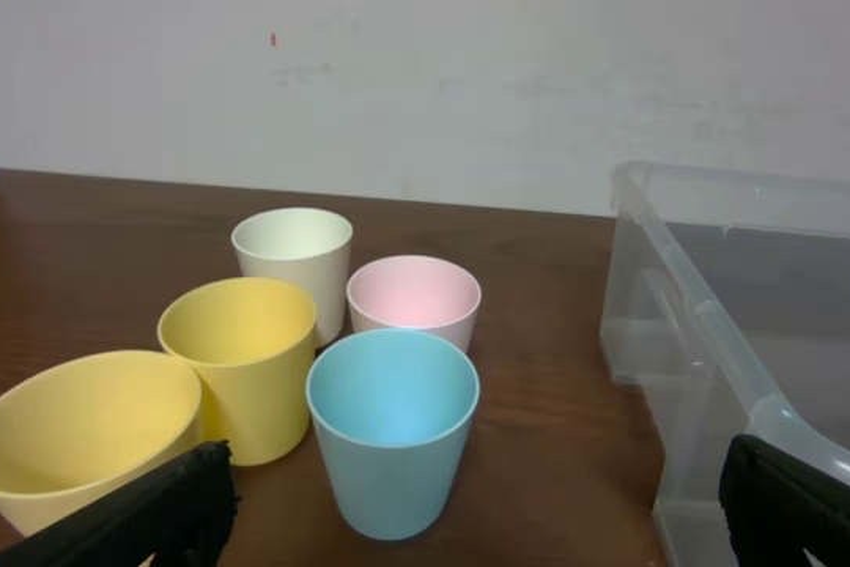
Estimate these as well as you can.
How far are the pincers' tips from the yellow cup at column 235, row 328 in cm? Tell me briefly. I'd put it at 26.0 cm.
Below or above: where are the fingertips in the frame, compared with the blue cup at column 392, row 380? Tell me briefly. In the frame, the fingertips are below the blue cup at column 392, row 380.
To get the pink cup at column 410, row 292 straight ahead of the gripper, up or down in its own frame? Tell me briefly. The gripper should go down.
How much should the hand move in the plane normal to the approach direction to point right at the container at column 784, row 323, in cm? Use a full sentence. It's 25.8 cm right and 13.9 cm down in the gripper's frame.
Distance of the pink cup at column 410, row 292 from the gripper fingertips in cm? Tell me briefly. 27.7 cm in a straight line.
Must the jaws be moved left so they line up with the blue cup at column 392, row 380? Yes
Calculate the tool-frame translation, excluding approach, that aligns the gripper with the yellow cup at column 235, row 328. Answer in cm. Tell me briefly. Move the gripper 14.3 cm left and 8.9 cm down.
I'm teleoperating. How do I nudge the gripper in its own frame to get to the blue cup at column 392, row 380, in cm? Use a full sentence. The gripper should go 4.1 cm left, 9.6 cm down and 15.6 cm forward.
